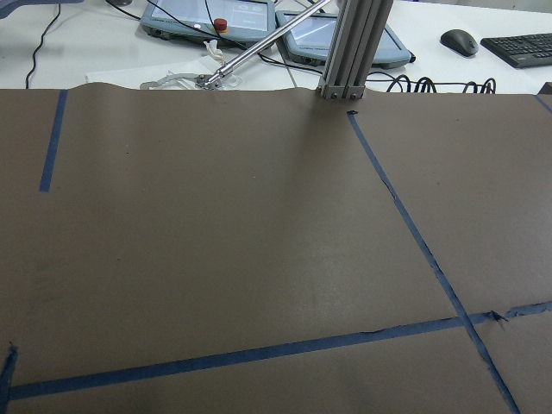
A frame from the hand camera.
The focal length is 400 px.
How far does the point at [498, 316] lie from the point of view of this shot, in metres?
0.400 metres

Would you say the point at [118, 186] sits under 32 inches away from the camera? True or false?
true

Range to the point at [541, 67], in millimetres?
1090 millimetres

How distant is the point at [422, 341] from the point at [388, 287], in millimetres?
59 millimetres

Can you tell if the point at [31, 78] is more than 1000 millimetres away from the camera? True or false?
false

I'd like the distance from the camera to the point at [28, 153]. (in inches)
17.8 inches

